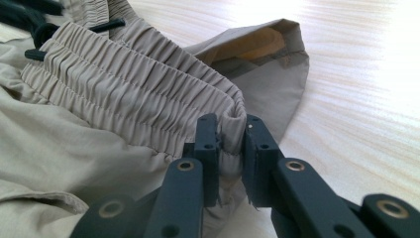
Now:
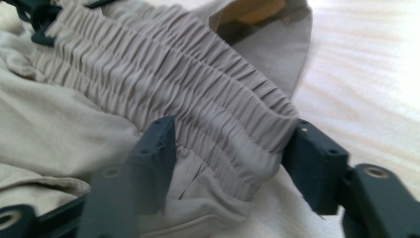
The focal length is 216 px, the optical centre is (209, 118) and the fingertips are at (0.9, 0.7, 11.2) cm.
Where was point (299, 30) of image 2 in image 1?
[296, 74]
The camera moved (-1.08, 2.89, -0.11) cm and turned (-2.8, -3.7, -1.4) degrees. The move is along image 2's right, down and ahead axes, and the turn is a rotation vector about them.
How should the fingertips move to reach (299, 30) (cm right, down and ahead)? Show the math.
In image 1: (296, 74)
Lens distortion: small
Corrected for the turn = (296, 74) rotated by (2.8, 3.7, 1.4) degrees = (315, 64)
Parallax in y = 64 - 30 = 34 px
Pixels from centre = 64 - 118 = -54 px
Depth = (focal length * move down - pixels from centre * move ahead) / parallax = (216 * 2.89 - (-54) * (-0.11)) / 34 = (624.24 - 5.94) / 34 = 618.3 / 34 = 18.2 cm
Right of the camera = (x - centre x) * depth / focal length = (299 - 209) * 18.2 / 216 = 7.6 cm
Down from the camera = (y - centre y) * depth / focal length = (30 - 118) * 18.2 / 216 = -7.4 cm
From the fingertips = (right, down, depth) - fingertips = (7.6, -7.4, 18.2) - (0.9, 0.7, 11.2) = (6.7, -8.1, 7.0) cm
If I closed now, would that point be between the fingertips? no
